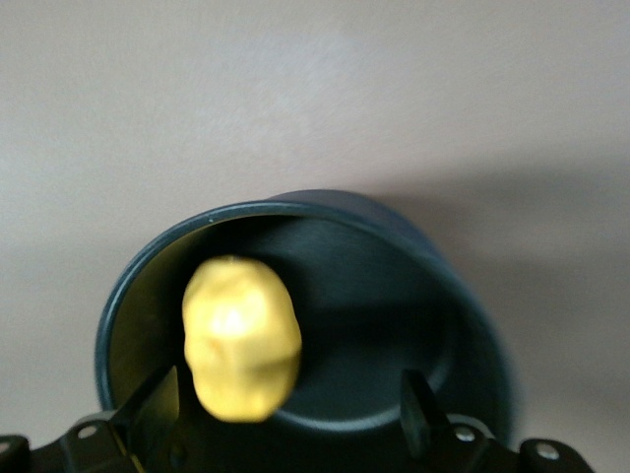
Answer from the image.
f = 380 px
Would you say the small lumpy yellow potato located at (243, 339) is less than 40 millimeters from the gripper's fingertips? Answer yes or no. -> Yes
